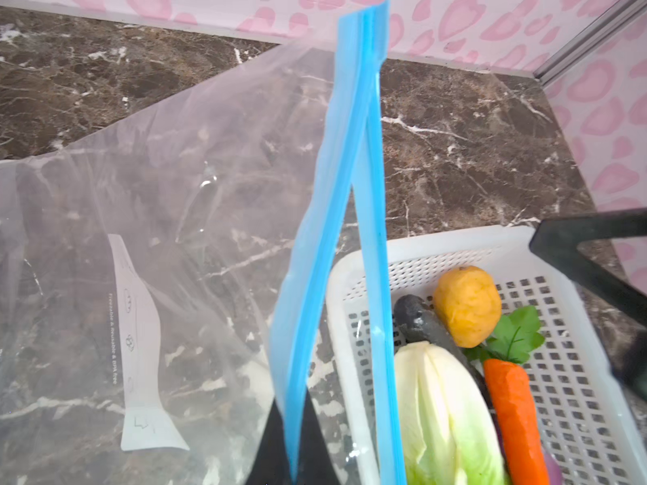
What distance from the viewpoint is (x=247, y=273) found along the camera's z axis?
296 mm

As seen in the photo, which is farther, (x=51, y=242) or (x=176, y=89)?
(x=176, y=89)

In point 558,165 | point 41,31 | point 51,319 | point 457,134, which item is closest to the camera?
point 51,319

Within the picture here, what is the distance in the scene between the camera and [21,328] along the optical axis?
8.22 inches

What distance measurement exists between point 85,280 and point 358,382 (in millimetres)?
264

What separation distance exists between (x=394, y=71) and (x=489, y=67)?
24.8 centimetres

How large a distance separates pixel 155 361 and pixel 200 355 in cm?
4.1

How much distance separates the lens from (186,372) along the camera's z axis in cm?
24.9

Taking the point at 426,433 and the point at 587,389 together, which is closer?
the point at 426,433

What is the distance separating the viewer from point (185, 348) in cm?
25.5

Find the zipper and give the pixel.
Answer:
(332, 210)

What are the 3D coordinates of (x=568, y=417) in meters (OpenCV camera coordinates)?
(0.243, 0.164, 0.307)

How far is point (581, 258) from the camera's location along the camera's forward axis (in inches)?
5.25

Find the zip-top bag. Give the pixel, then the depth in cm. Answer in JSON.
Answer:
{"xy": [80, 251], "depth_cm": 24.1}

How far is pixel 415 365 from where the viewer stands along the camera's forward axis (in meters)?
0.27

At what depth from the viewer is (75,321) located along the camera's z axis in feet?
0.74

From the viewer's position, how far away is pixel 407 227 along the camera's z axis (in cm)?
39.4

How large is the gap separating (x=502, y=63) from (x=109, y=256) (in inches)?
30.82

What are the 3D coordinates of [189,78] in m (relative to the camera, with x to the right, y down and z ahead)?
(-0.178, -0.203, 0.339)
